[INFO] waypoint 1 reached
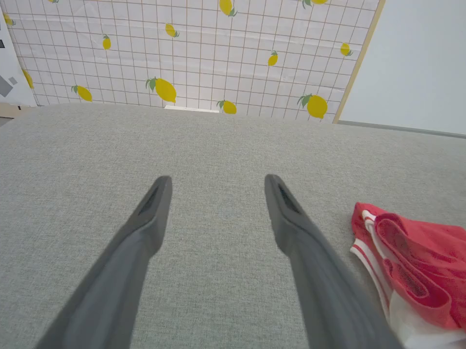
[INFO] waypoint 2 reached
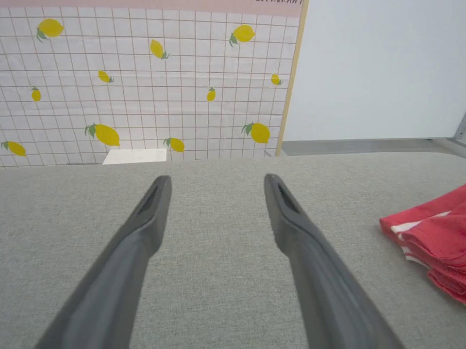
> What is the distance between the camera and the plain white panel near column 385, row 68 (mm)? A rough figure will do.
Along the camera's viewing axis, the plain white panel near column 385, row 68 is 1102 millimetres out.
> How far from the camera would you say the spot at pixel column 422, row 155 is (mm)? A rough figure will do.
The camera's distance to the spot at pixel column 422, row 155 comes out to 539 millimetres.
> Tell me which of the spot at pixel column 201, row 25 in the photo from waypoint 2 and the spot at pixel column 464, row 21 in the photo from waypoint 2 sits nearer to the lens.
In the depth comparison of the spot at pixel column 201, row 25 in the photo from waypoint 2 and the spot at pixel column 464, row 21 in the photo from waypoint 2, the closer one is the spot at pixel column 201, row 25 in the photo from waypoint 2.
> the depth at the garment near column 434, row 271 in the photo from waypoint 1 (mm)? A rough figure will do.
The depth of the garment near column 434, row 271 in the photo from waypoint 1 is 168 millimetres.
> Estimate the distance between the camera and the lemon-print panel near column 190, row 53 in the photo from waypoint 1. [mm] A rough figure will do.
The camera is separated from the lemon-print panel near column 190, row 53 in the photo from waypoint 1 by 787 millimetres.
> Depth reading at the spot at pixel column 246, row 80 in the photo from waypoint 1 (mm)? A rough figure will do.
Seen from the camera, the spot at pixel column 246, row 80 in the photo from waypoint 1 lies at a depth of 850 millimetres.
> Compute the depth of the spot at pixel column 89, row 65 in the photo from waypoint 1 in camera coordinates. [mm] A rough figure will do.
By my estimate, the spot at pixel column 89, row 65 in the photo from waypoint 1 is 799 millimetres from the camera.
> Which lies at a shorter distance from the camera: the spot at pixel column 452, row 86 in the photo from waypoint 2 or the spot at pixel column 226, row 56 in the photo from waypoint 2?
In the depth comparison of the spot at pixel column 452, row 86 in the photo from waypoint 2 and the spot at pixel column 226, row 56 in the photo from waypoint 2, the closer one is the spot at pixel column 226, row 56 in the photo from waypoint 2.
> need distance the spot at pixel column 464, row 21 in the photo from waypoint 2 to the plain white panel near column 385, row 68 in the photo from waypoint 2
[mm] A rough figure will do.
The plain white panel near column 385, row 68 in the photo from waypoint 2 lies at a distance from the spot at pixel column 464, row 21 in the photo from waypoint 2 of about 397 millimetres.
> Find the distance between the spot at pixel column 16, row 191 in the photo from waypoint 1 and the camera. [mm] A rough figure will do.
The distance from the camera to the spot at pixel column 16, row 191 in the photo from waypoint 1 is 223 millimetres.
